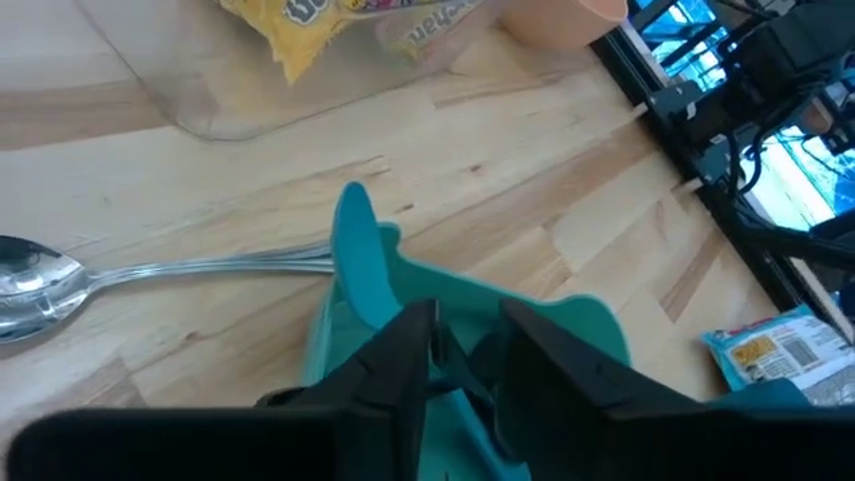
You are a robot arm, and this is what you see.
Operator: Would you say the spoon at (48,285) is left or right of the gripper?
Robot: left
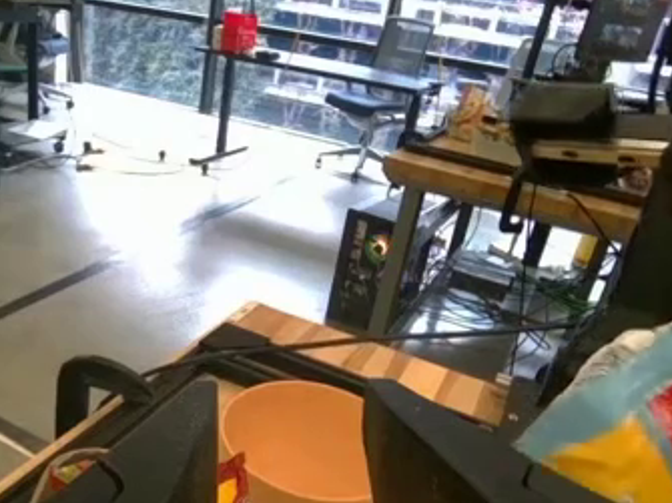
Operator: Would you say the packet at (644,431) is left or right of the gripper?
Robot: right
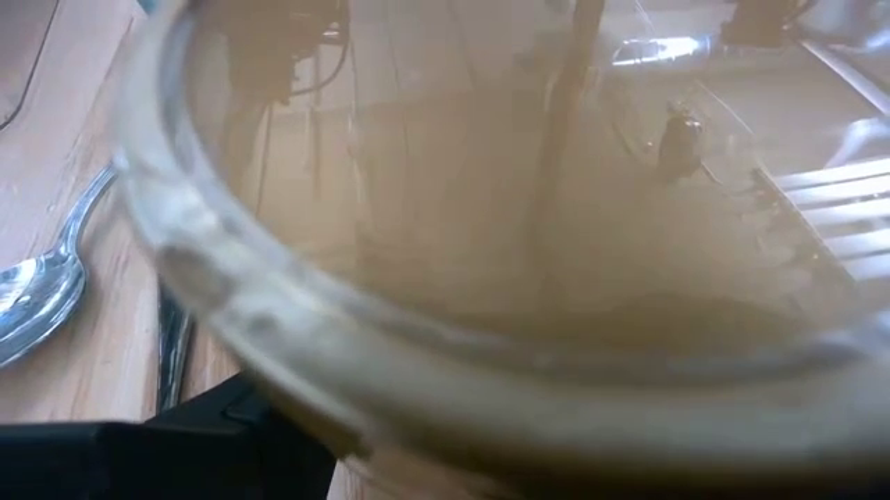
Operator: Would you say the metal spoon at (45,282) is left or right of the gripper?
Robot: left
